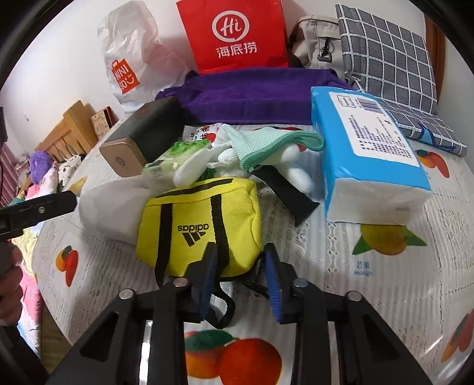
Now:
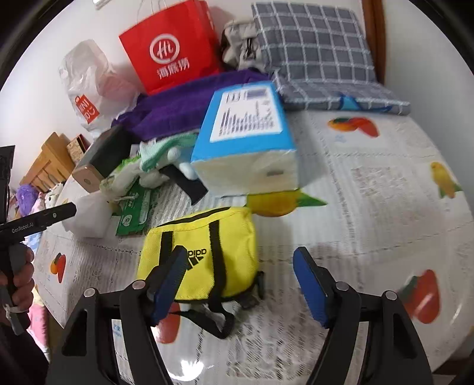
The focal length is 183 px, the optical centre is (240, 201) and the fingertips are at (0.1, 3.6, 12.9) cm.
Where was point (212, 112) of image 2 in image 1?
[333, 114]
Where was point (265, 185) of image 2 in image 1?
[384, 217]
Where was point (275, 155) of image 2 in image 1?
[418, 192]
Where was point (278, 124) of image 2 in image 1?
[413, 156]
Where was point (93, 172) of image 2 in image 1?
[133, 151]
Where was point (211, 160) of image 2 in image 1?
[363, 182]
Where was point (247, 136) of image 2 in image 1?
[395, 162]
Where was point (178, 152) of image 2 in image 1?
[298, 153]
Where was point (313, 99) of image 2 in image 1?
[401, 124]
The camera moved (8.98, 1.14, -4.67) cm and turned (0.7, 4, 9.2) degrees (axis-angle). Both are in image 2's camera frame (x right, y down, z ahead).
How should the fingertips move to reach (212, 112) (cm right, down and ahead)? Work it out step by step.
In image 1: (333, 114)
Lens distortion: too large to triangulate
Depth: about 18.9 cm
Right of the camera: about -3.2 cm
Down from the camera: about -10.1 cm
Offset = (right, down, depth) - fingertips = (-3.2, -10.1, 18.9) - (0.1, 3.6, 12.9) = (-3.3, -13.7, 6.0) cm
Is that point where the fingertips would close? no
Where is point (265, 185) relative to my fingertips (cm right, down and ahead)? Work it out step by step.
In image 1: (384, 217)
Lens distortion: too large to triangulate
Depth: about 16.9 cm
Right of the camera = (x - centre x) * depth / focal length = (265 - 240) * 16.9 / 183 = 2.3 cm
Down from the camera = (y - centre y) * depth / focal length = (185 - 201) * 16.9 / 183 = -1.5 cm
Offset = (right, down, depth) - fingertips = (2.3, -1.5, 16.9) - (0.1, 3.6, 12.9) = (2.2, -5.1, 4.0) cm
Is that point where the fingertips would close? no
